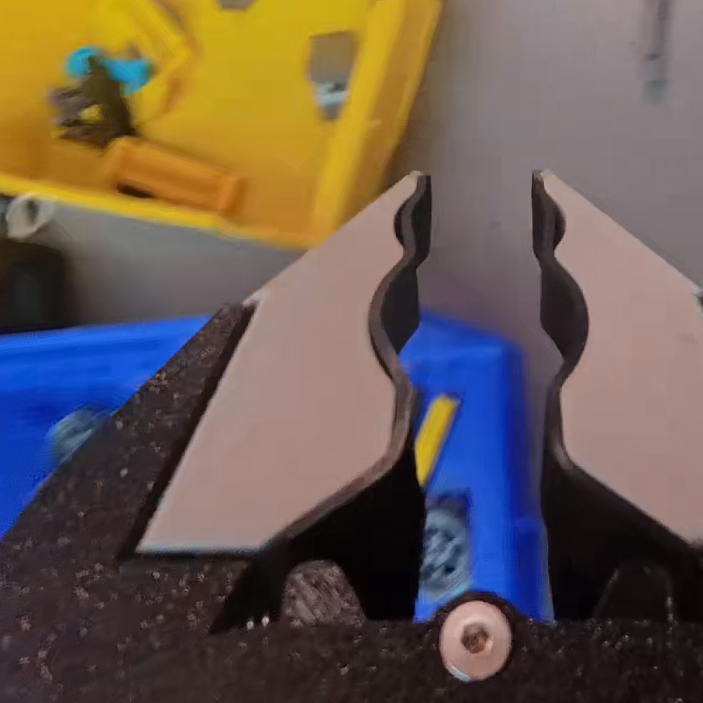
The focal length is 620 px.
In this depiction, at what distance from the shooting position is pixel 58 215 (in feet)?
1.445

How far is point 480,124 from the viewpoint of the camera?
0.292m

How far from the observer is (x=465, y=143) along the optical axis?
0.970 ft

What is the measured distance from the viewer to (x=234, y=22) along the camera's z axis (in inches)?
15.06

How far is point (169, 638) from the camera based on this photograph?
0.066 metres

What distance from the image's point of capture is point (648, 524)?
2.52 inches

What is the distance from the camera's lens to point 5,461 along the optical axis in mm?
385
